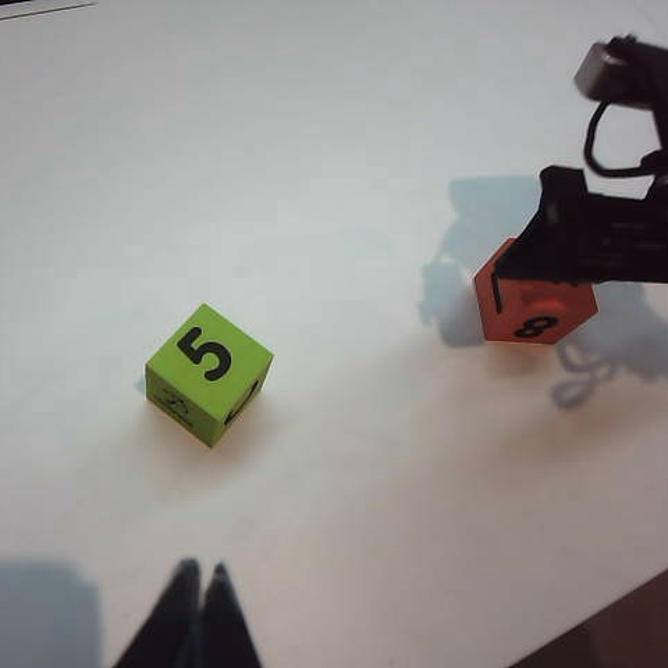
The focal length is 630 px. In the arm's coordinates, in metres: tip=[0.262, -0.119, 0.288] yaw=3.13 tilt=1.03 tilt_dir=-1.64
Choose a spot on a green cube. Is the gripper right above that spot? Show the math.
Green cube: pixel (206, 372)
Spot straight below the gripper: (184, 664)
Gap right in the picture ≈ -0.001 m
Gap up in the picture ≈ 0.136 m
Picture right, in the arm's axes = (cos(yaw), sin(yaw)) = (cos(3.13), sin(3.13)) = (-1.000, 0.012)
Picture up, in the arm's axes = (-sin(yaw), cos(yaw)) = (-0.012, -1.000)
Move = gap right × picture right + gap up × picture up = -0.001 × (-1.000, 0.012) + 0.136 × (-0.012, -1.000) = (-0.001, -0.136) m
Goal = tip + move = (0.262, -0.119) + (-0.001, -0.136) = (0.261, -0.255) m
Length of the move = √((-0.001)² + (-0.136)²) = 0.136 m
Lined up (within 0.02 m)? 0.136 ≥ 0.02, so no
